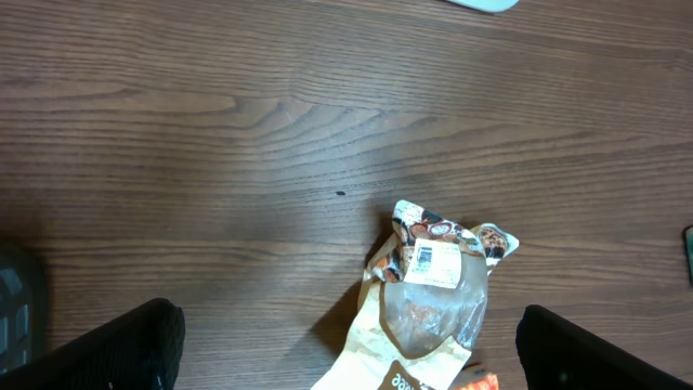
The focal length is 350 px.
Length of the straight line joining the spot at 419,236 and the spot at 399,61, in cm? Leave out the unit. 16.5
What depth does the camera see the spot at 105,100 at, in cm? Leave out the unit. 27.6
Please compute the straight-line distance between the spot at 497,193 and the spot at 280,348. Use cm. Leave out the unit. 25.9
In this photo, does the spot at 280,348 lie less than 10 cm from the point the shot was taken from? no
Need depth of the spot at 497,193 from the camera. Use cm. Leave out the unit. 35.9
Depth reading at the spot at 419,236, in cm? Leave out the unit. 28.4
